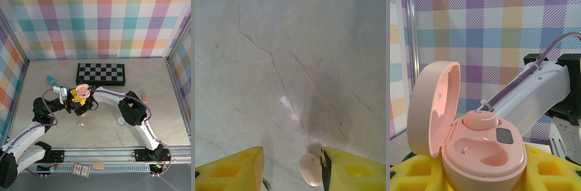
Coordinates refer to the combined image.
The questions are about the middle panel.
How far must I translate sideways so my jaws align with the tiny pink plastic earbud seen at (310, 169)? Something like 1.2 cm right.
